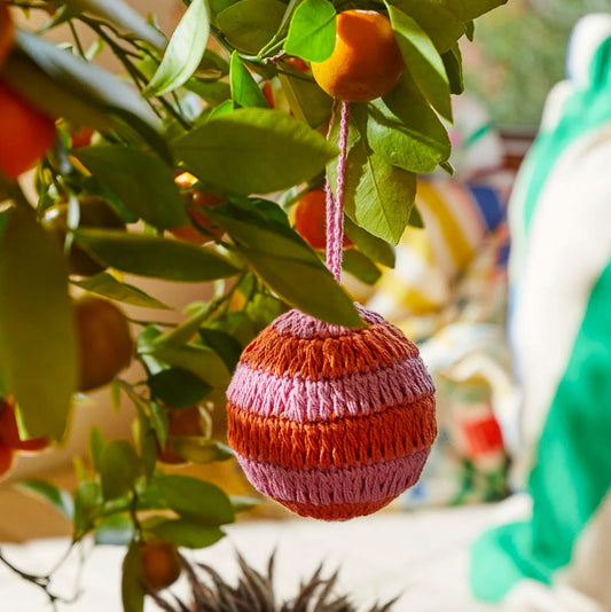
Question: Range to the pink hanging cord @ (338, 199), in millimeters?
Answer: 613mm

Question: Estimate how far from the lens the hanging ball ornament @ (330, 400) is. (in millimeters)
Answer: 613mm

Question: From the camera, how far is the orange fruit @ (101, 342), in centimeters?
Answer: 51.6cm

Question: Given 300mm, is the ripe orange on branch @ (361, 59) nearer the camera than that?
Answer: no

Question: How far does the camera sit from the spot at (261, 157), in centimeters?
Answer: 50.2cm

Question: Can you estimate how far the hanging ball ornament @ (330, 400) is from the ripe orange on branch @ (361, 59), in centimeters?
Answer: 15.8cm

